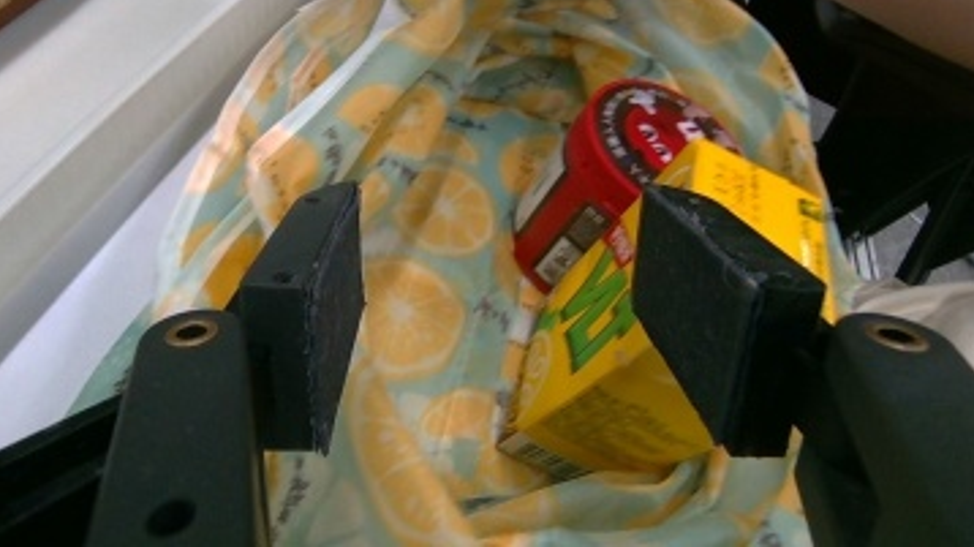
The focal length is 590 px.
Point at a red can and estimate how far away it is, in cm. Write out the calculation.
Location: (637, 121)
Opposite edges: (516, 233), (692, 100)
Size in the image = √((692 - 516)² + (233 - 100)²) = 221 px
Real size ≈ 8.5 cm
Distance from the camera = focal length × real size / size in the image = 590 × 8.5 / 221 = 22.7 cm
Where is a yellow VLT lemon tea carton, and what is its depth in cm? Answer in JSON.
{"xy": [602, 415], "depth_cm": 16.2}
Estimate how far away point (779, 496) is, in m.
0.153
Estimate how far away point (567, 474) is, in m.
0.201
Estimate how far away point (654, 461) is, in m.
0.170
